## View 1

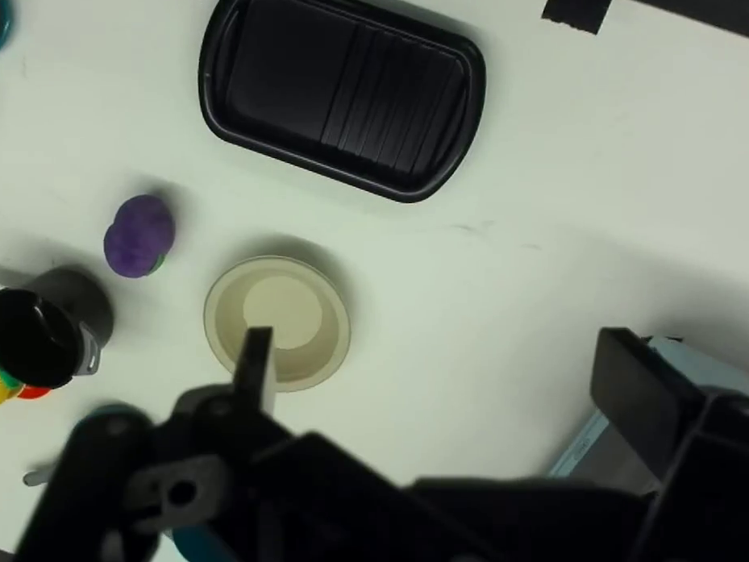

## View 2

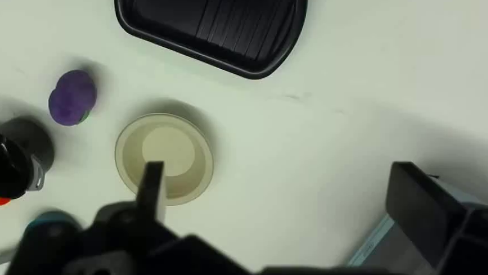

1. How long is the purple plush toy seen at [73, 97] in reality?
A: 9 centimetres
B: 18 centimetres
A: 9 centimetres
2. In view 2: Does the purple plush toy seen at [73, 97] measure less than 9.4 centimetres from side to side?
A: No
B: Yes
B: Yes
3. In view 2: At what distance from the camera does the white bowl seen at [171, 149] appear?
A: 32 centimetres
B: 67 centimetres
B: 67 centimetres
